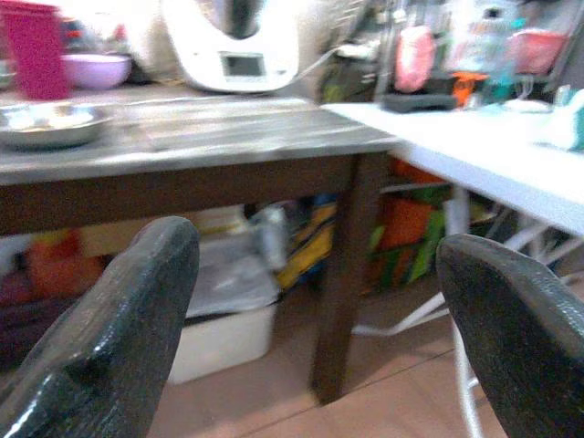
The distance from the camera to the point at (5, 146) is 0.431 m.
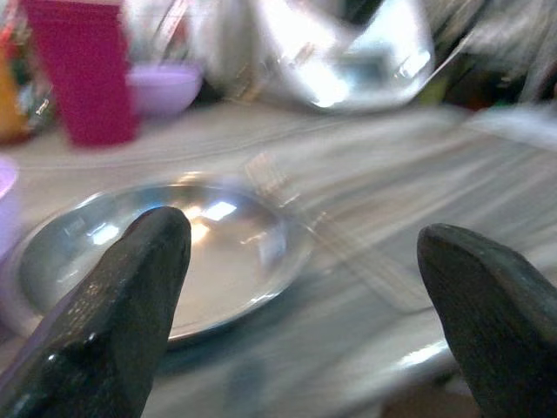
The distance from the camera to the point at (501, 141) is 0.471 m.
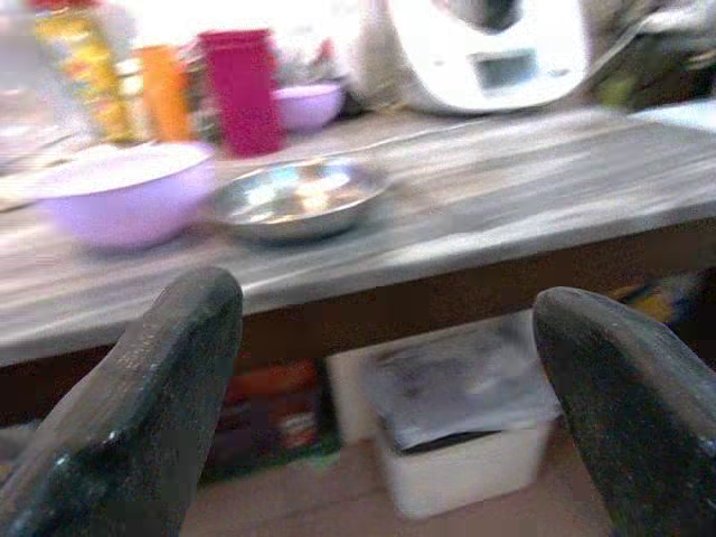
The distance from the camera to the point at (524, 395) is 0.809 m.
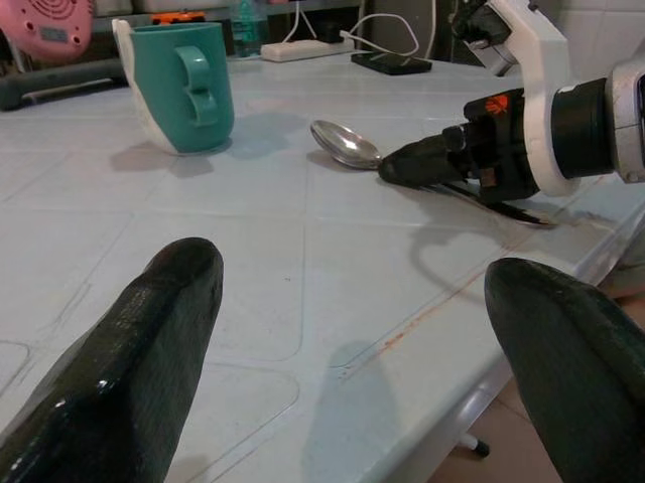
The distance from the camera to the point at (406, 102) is 0.470 m.
